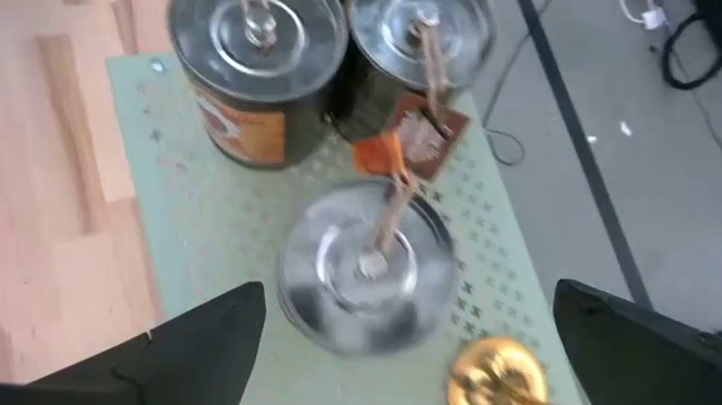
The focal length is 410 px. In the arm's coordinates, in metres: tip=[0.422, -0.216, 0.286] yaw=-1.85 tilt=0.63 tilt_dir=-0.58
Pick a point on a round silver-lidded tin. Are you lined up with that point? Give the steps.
Round silver-lidded tin: pixel (260, 54)
Where the gripper would land if lowered vertically: (340, 316)
Error right in the picture ≈ -0.049 m
Error up in the picture ≈ 0.109 m
Picture right, in the arm's axes = (cos(yaw), sin(yaw)) = (cos(-1.85), sin(-1.85)) = (-0.276, -0.961)
Picture up, in the arm's axes = (-sin(yaw), cos(yaw)) = (0.961, -0.276)
Move = error right · picture right + error up · picture up = -0.049 · (-0.276, -0.961) + 0.109 · (0.961, -0.276) = (0.118, 0.017) m
New position = tip + move = (0.422, -0.216) + (0.118, 0.017) = (0.540, -0.199) m
Length of the move = √(0.118² + 0.017²) = 0.119 m
Lined up (within 0.02 m)? 0.119 ≥ 0.02, so no
